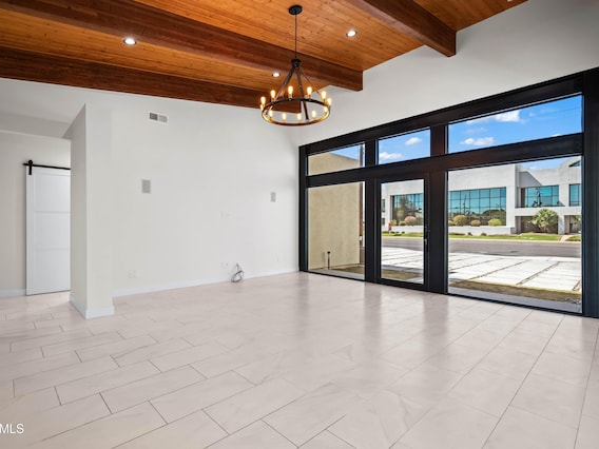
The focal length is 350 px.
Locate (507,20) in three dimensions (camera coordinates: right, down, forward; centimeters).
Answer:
(305, -299, 519)

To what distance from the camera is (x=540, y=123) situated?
5091 millimetres

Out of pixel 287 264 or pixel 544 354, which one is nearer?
pixel 544 354

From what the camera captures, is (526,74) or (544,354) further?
(526,74)

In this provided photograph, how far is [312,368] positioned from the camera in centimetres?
305

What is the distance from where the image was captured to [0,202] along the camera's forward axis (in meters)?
5.71

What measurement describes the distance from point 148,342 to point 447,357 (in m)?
3.06

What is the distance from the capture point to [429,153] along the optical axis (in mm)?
6228

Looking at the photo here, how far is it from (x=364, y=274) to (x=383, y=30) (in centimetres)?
457

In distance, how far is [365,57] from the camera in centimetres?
637

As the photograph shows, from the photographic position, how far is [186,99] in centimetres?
665

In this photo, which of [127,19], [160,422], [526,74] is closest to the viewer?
[160,422]

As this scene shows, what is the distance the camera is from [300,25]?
5.06 meters

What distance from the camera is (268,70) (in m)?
5.64

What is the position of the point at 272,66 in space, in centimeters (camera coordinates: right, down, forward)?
(-44, -256, 559)

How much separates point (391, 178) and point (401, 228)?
3.24ft

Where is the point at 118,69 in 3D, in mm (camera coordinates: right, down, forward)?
(-3075, -2641, 5756)

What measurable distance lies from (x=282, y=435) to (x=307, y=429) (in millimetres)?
168

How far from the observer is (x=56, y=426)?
7.07 feet

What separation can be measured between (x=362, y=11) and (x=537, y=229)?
404 cm

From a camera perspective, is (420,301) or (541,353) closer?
(541,353)

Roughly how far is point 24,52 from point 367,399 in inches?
255

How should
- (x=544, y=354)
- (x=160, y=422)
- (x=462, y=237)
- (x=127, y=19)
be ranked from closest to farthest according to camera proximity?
1. (x=160, y=422)
2. (x=544, y=354)
3. (x=127, y=19)
4. (x=462, y=237)
